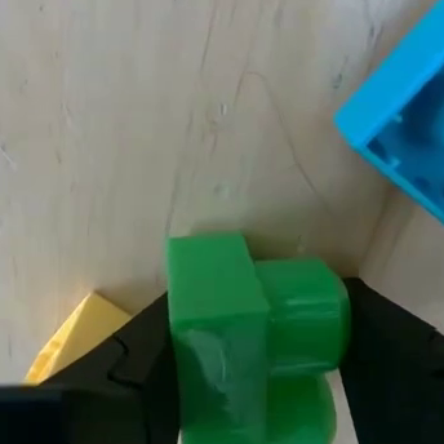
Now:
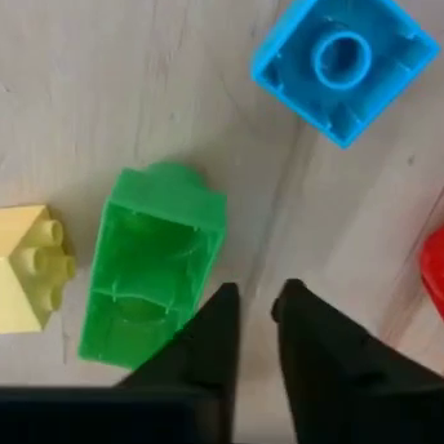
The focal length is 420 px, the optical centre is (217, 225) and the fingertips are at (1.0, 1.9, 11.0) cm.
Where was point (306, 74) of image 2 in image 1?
[420, 143]
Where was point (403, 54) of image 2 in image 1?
out of view
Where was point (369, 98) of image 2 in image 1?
out of view
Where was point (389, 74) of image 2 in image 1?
out of view
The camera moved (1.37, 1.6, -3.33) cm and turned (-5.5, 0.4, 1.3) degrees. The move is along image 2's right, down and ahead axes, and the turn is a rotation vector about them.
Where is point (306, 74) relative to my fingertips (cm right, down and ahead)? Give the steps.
In image 1: (420, 143)
Lens distortion: small
With the camera's turn undone = (420, 143) rotated by (5.5, -0.4, -1.3) degrees = (419, 96)
Parallax in x = 419 − 306 = 113 px
Pixels from centre = 419 − 217 = 202 px
Depth = (focal length × move right − pixels from centre × move ahead) / parallax = (420 × 1.37 − 202 × (-3.33)) / 113 = (575.4 − (-672.66)) / 113 = 1248.06 / 113 = 11.0 cm
Right of the camera = (x − centre x) × depth / focal length = (306 − 217) × 11.0 / 420 = 2.3 cm
Down from the camera = (y − centre y) × depth / focal length = (74 − 225) × 11.0 / 420 = -4.0 cm
From the fingertips = (right, down, depth) − fingertips = (2.3, -4.0, 11.0) − (1.0, 1.9, 11.0) = (1.3, -5.9, 0.0) cm
Is that point where the fingertips would close? no
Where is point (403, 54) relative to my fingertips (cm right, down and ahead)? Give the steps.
In image 1: out of view, so can't triangulate
Estimated depth ≈ 10.0 cm
Right of the camera = (x − centre x) × depth / focal length = (403 − 217) × 10.0 / 420 = 4.4 cm
Down from the camera = (y − centre y) × depth / focal length = (54 − 225) × 10.0 / 420 = -4.1 cm
From the fingertips = (right, down, depth) − fingertips = (4.4, -4.1, 10.0) − (1.0, 1.9, 11.0) = (3.4, -6.0, -1.0) cm
Is that point where the fingertips would close? no
